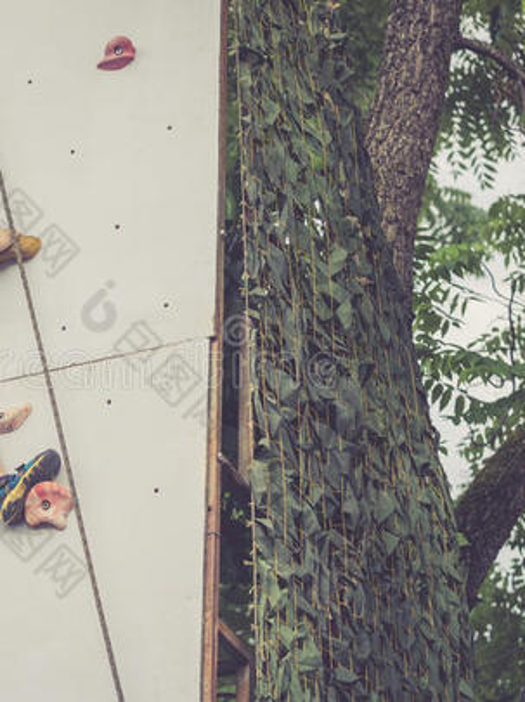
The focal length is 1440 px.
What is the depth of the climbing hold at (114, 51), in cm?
556.2
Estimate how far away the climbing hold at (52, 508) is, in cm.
479.3
